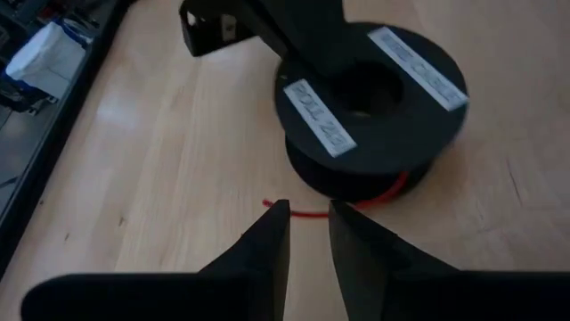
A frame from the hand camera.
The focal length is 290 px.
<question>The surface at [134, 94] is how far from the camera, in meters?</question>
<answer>0.308 m</answer>
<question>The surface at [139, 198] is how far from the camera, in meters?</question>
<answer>0.217 m</answer>
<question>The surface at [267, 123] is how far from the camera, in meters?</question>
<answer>0.184 m</answer>
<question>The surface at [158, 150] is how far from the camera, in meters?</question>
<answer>0.234 m</answer>
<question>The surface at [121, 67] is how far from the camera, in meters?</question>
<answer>0.368 m</answer>
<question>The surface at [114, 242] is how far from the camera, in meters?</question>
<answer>0.208 m</answer>
